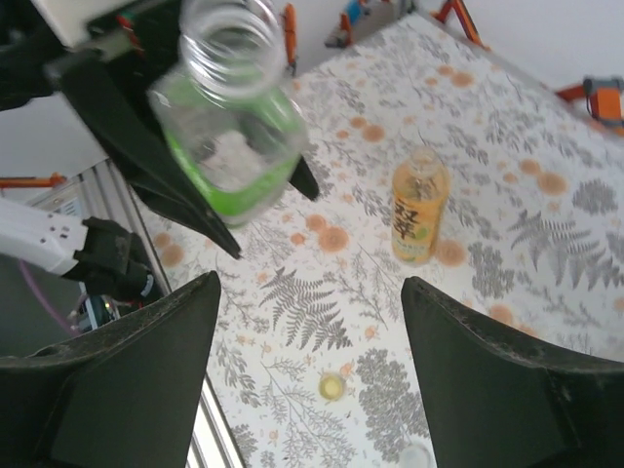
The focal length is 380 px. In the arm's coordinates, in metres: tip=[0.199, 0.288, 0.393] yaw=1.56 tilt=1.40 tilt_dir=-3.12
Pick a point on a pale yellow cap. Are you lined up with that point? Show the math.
Pale yellow cap: pixel (331, 386)
Going straight down, the gripper lands at: (364, 403)
Offset right in the picture: about -0.041 m
Offset up in the picture: about 0.021 m
Picture right, in the arm's axes = (cos(yaw), sin(yaw)) = (cos(1.56), sin(1.56)) = (0.011, 1.000)
Picture up, in the arm's axes = (-sin(yaw), cos(yaw)) = (-1.000, 0.011)
Move = offset right * picture right + offset up * picture up = -0.041 * (0.011, 1.000) + 0.021 * (-1.000, 0.011) = (-0.021, -0.041) m
New position = tip + move = (0.199, 0.288) + (-0.021, -0.041) = (0.178, 0.247) m
Length of the move = sqrt((-0.021)^2 + (-0.041)^2) = 0.046 m
Lined up (within 0.02 m)? 0.046 >= 0.02, so no
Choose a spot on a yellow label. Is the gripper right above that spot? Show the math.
Yellow label: pixel (417, 210)
Going straight down, the gripper lands at: (364, 403)
Offset right in the picture: about 0.077 m
Offset up in the picture: about 0.177 m
Picture right, in the arm's axes = (cos(yaw), sin(yaw)) = (cos(1.56), sin(1.56)) = (0.011, 1.000)
Picture up, in the arm's axes = (-sin(yaw), cos(yaw)) = (-1.000, 0.011)
Move = offset right * picture right + offset up * picture up = 0.077 * (0.011, 1.000) + 0.177 * (-1.000, 0.011) = (-0.176, 0.079) m
New position = tip + move = (0.199, 0.288) + (-0.176, 0.079) = (0.023, 0.367) m
Length of the move = sqrt((-0.176)^2 + 0.079^2) = 0.193 m
Lined up (within 0.02 m)? 0.193 >= 0.02, so no
